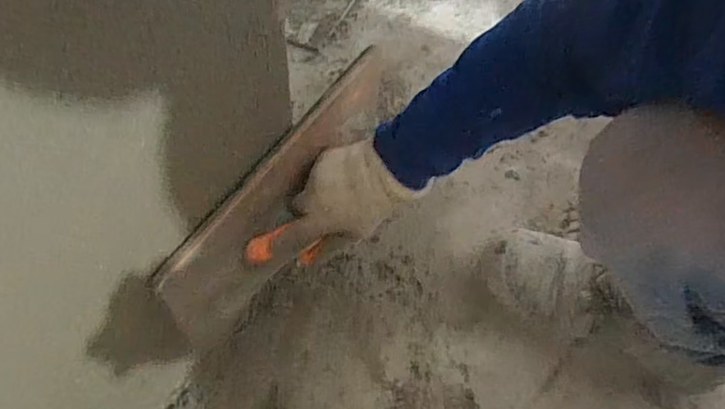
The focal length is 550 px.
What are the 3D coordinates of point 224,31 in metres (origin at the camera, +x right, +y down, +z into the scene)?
(-0.094, -0.117, 0.369)

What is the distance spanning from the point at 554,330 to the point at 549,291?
0.174 feet

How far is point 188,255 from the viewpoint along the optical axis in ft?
1.475

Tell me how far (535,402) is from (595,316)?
0.113 metres

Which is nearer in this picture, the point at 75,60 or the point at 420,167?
the point at 75,60

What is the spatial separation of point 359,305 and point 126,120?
384 mm

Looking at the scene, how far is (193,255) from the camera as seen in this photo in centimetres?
45.2

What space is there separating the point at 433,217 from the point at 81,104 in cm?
49.0

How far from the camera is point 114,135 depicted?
32.8 cm

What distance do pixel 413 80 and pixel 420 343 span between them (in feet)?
1.417

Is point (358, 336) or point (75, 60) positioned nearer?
point (75, 60)

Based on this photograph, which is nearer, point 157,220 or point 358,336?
point 157,220

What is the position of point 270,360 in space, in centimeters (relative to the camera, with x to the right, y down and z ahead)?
(-10.2, 17.3, 60.3)

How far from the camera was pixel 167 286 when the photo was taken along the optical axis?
0.445 metres

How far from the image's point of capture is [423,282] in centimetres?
66.4

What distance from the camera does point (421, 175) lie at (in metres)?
0.521

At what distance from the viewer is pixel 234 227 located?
0.479m

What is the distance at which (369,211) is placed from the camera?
0.519 m

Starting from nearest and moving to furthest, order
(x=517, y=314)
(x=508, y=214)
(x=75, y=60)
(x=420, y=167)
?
1. (x=75, y=60)
2. (x=420, y=167)
3. (x=517, y=314)
4. (x=508, y=214)

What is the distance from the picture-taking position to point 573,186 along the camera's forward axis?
75.2cm

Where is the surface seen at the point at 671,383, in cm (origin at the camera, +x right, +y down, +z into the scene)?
(34.5, 20.0, 60.9)

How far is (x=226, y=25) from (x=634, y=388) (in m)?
0.564

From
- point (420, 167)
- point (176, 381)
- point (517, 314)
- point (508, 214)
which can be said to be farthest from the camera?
point (508, 214)
